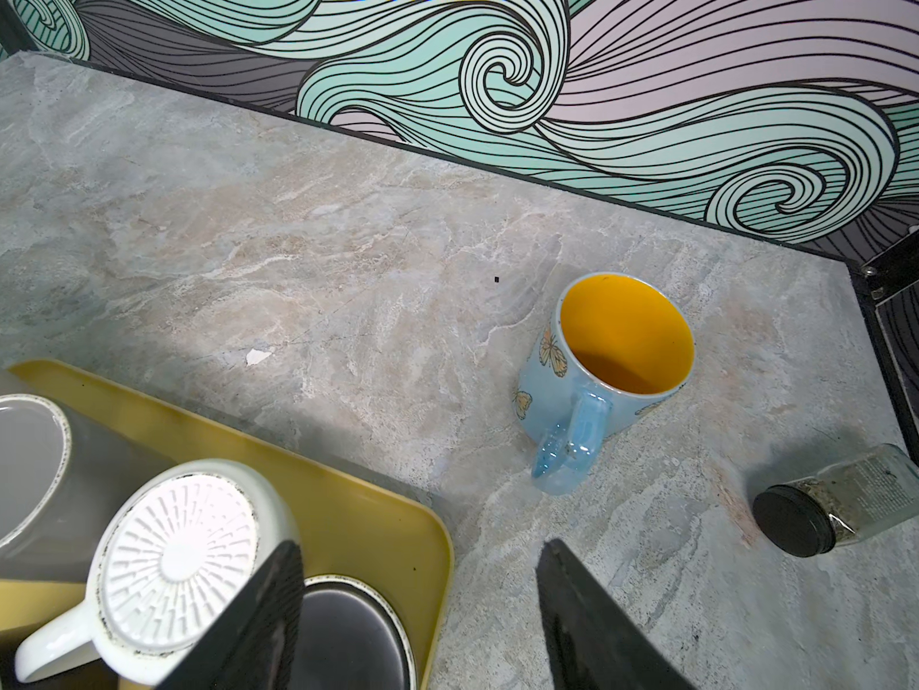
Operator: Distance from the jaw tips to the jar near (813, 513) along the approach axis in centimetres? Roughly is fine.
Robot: 12
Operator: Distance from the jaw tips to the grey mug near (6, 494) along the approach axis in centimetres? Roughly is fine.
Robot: 7
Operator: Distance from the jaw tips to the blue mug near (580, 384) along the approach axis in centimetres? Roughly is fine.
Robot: 13
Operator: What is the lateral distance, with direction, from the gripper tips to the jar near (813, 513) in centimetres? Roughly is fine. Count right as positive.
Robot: 27
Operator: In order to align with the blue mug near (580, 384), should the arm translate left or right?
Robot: right
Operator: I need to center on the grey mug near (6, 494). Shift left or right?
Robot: left
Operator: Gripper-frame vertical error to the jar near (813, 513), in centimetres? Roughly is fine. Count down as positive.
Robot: 13
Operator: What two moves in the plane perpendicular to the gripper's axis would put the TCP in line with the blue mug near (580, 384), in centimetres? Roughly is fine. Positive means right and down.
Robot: [10, 4]
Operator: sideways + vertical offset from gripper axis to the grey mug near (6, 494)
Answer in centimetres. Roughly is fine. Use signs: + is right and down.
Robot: [-18, 5]
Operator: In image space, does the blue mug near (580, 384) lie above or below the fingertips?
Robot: above
